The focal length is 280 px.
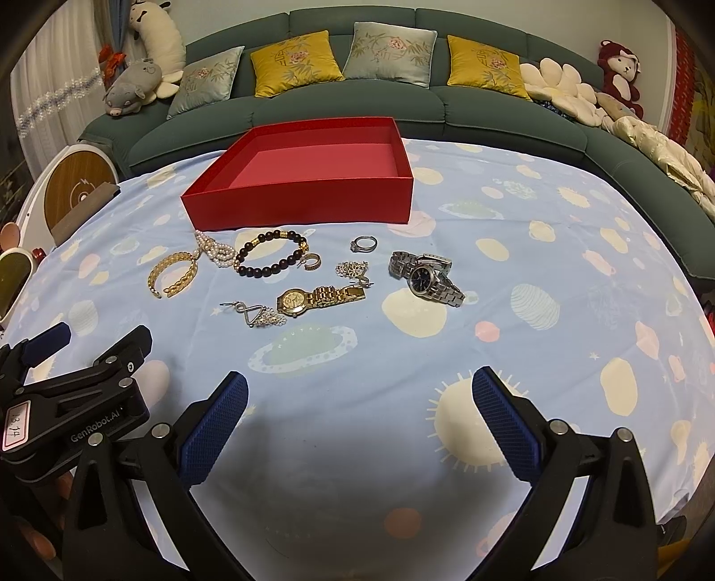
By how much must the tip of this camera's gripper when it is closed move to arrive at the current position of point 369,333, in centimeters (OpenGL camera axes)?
(0.7, 0.7, -5.5)

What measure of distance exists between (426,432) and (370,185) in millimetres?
199

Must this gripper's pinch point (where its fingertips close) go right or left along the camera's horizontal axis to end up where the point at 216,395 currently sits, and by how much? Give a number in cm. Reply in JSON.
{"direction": "left", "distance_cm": 5.2}

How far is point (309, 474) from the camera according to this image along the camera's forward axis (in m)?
0.125

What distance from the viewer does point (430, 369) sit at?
16.5 cm

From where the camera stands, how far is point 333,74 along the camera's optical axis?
38.82 inches

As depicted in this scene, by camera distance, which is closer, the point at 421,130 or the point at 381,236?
the point at 381,236

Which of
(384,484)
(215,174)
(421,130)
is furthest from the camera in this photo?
(421,130)

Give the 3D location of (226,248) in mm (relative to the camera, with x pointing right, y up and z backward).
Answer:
(-127, 40, -243)

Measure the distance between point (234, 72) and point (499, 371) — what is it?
1.611 m

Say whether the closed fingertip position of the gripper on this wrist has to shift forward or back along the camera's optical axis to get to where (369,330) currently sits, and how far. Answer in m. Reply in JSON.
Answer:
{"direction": "forward", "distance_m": 0.057}

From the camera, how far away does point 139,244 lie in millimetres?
274

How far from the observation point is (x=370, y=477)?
0.123 metres

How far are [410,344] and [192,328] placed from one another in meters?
0.168

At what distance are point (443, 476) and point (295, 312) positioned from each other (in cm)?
14.7

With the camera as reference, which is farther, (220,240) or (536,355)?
(220,240)

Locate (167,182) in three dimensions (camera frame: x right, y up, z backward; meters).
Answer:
(-0.356, 0.202, -0.395)

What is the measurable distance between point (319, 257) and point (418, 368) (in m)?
0.124

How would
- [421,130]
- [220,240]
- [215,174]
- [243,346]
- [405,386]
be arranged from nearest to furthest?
[405,386]
[243,346]
[220,240]
[215,174]
[421,130]

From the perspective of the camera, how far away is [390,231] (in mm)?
255

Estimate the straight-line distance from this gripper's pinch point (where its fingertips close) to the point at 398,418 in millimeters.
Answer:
47

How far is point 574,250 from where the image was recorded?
0.235m

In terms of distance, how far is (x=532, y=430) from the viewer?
0.205 feet

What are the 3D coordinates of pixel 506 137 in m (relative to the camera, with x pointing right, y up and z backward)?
(0.552, 0.565, -0.799)

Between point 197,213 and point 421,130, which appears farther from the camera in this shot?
point 421,130

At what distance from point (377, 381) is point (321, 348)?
0.043 m

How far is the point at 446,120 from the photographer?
0.808m
